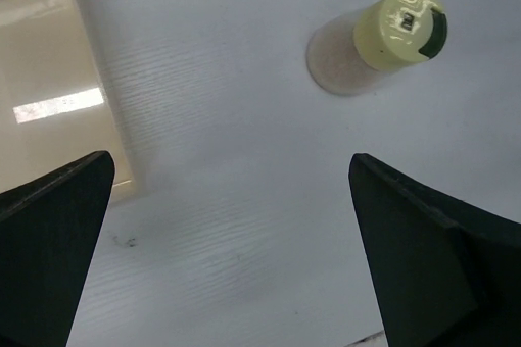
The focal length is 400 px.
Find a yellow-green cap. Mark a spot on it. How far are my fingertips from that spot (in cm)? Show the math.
Where the fingertips would meet: at (231, 160), depth ≈ 14.9 cm
Yellow-green cap: at (400, 32), depth ≈ 23.2 cm
Ahead = object depth - fingertip depth = 23.2 - 14.9 = 8.3 cm
Right of the fingertips ≈ 9.6 cm
Down from the fingertips ≈ -6.5 cm
Distance = √(ahead² + right² + down²) = √(8.3² + 9.6² + (-6.5)²) = 14.3 cm
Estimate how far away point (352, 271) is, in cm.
32.8
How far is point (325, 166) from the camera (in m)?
0.330
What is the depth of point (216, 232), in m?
0.309
